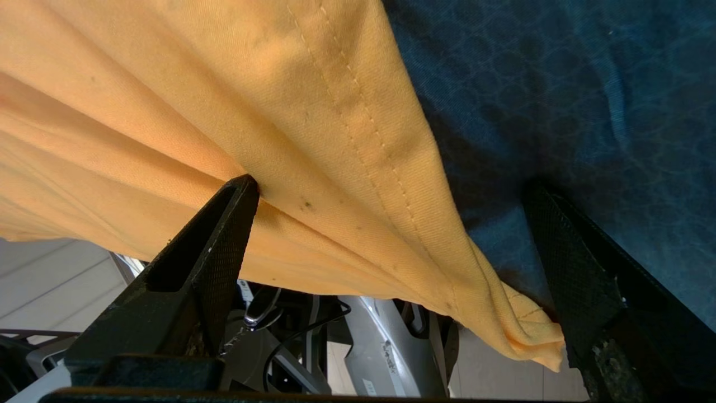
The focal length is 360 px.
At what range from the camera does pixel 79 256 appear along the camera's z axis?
49.72 inches

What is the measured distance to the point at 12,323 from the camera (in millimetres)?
1132

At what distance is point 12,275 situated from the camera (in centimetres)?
111.9

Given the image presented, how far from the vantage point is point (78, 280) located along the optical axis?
1.27 m

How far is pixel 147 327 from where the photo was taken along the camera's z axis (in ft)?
0.23

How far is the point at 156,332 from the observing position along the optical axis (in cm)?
6.8

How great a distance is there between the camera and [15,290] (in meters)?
1.13
